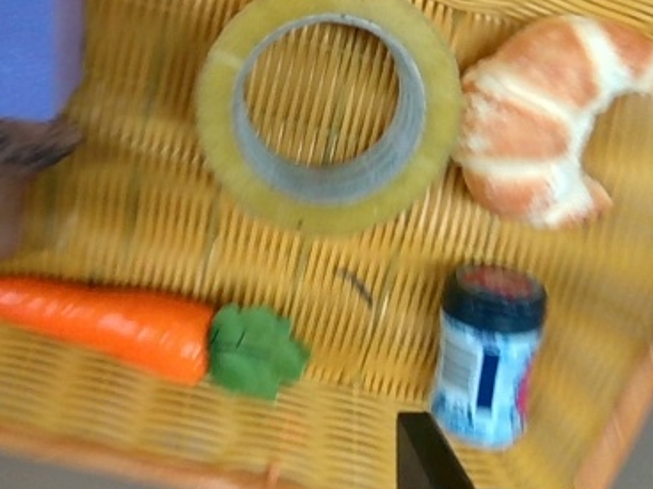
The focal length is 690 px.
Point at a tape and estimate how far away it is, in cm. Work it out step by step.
Location: (220, 108)
Edge pixels: (198, 128), (459, 85)
Span in pixels = √((459 − 198)² + (128 − 85)²) = 265 px
Physical span ≈ 11.0 cm
Distance = focal length × physical span / span in pixels = 690 × 11.0 / 265 = 28.6 cm
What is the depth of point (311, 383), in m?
0.371
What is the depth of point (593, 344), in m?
0.325
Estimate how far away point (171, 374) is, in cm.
34.2
